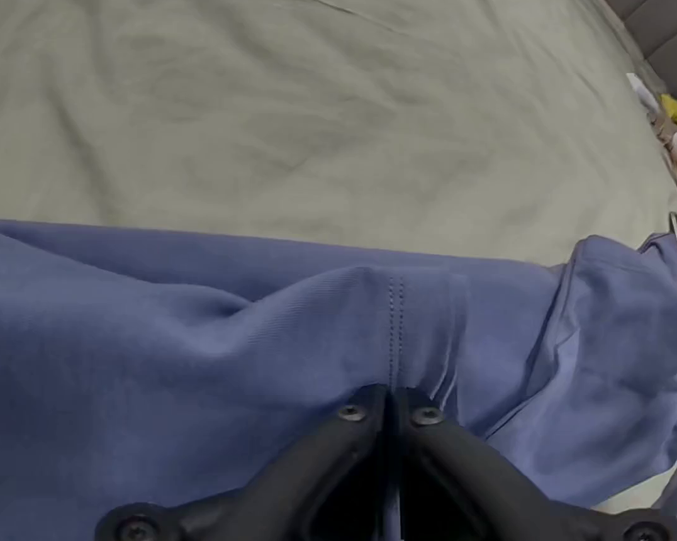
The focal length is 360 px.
Prompt: Which one's further back, pixel (504, 443) or pixel (443, 110)?
Response: pixel (443, 110)

Prompt: Give me the depth of pixel (340, 63). Report lengths in centimeters.
Response: 16.1 cm

Prompt: i need the depth for pixel (360, 112)
Report lengths in centimeters.
Response: 15.8 cm

Prompt: Give me the depth of pixel (363, 353). Report lengths in centimeters.
Response: 11.1 cm

Prompt: Estimate the camera's range to pixel (615, 453). Report lengths in centimeters.
Response: 12.8 cm

Prompt: So how far is pixel (340, 63) from pixel (360, 112) in centimeters?
Response: 3.2 cm

Prompt: Please tell me the depth of pixel (604, 461) as seen from the camera. Report lengths in centimeters.
Response: 12.8 cm

